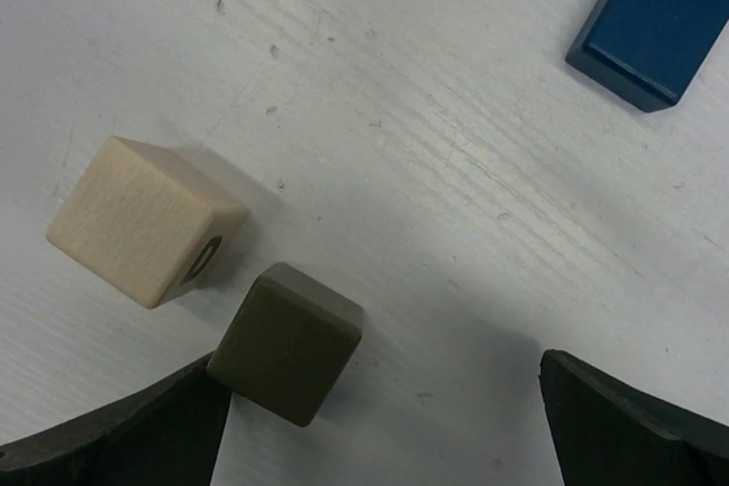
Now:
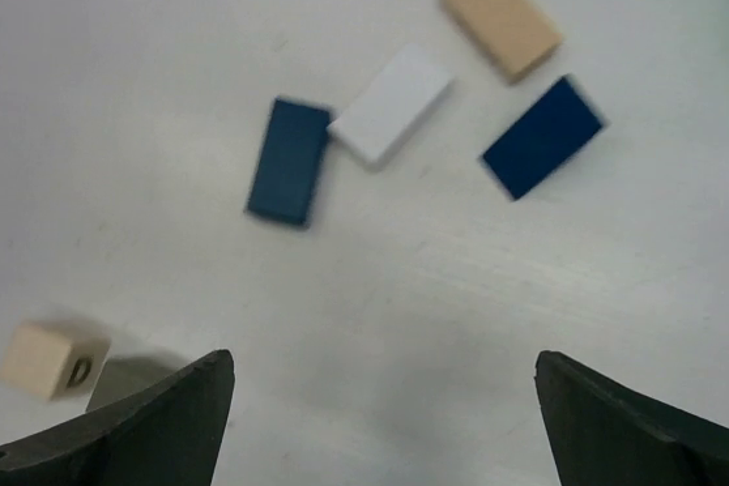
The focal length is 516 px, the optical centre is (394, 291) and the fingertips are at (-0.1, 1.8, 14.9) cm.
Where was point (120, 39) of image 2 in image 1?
out of view
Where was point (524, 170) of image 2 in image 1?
out of view
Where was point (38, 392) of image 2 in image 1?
[132, 289]
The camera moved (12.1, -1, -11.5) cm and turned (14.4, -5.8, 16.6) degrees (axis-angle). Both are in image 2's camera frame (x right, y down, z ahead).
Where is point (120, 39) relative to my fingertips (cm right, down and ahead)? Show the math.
Match in image 1: out of view, so can't triangulate
Depth by eye: about 25.7 cm
Right of the camera: about -13.9 cm
Down from the camera: about -12.7 cm
From the fingertips = (right, down, depth) - fingertips = (-13.9, -12.7, 25.7) - (-0.1, 1.8, 14.9) = (-13.8, -14.5, 10.8) cm
Would closing now pinch that exact spot? no
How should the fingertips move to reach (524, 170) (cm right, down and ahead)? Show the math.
Match in image 1: out of view, so can't triangulate
Depth by eye: about 24.1 cm
Right of the camera = (x - centre x) * depth / focal length = (524 - 394) * 24.1 / 516 = 6.1 cm
Down from the camera = (y - centre y) * depth / focal length = (170 - 291) * 24.1 / 516 = -5.7 cm
From the fingertips = (right, down, depth) - fingertips = (6.1, -5.7, 24.1) - (-0.1, 1.8, 14.9) = (6.2, -7.5, 9.2) cm
Would closing now pinch that exact spot? no
